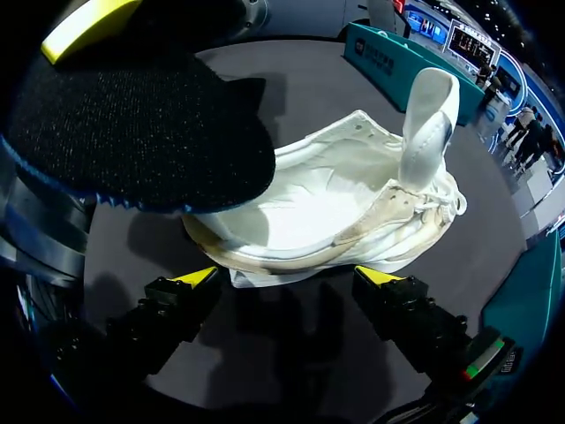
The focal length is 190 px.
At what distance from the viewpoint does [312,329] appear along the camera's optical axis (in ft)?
0.479

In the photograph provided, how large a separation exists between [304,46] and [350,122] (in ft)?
2.302

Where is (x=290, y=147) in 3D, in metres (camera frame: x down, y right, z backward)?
(-0.039, 0.002, -0.124)

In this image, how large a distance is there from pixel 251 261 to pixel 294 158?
0.075 metres

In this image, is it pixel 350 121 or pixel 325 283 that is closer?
pixel 350 121

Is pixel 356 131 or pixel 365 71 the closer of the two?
pixel 356 131

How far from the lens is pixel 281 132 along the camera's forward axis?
0.870 ft

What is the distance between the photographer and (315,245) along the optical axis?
0.320 feet

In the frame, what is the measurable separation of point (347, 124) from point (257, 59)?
0.530m

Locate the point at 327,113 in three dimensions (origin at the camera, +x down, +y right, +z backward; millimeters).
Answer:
(-156, 72, -292)

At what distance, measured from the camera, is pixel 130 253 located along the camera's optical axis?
0.173 meters

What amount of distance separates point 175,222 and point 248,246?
0.150m

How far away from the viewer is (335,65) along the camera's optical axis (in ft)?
1.379

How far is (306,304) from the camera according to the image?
15.8 centimetres

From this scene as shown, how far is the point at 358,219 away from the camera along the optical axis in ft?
0.293

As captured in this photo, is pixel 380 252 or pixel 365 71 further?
pixel 365 71

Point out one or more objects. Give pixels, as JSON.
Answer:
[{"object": "insole", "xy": [133, 132]}]

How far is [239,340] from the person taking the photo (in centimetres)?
13.9
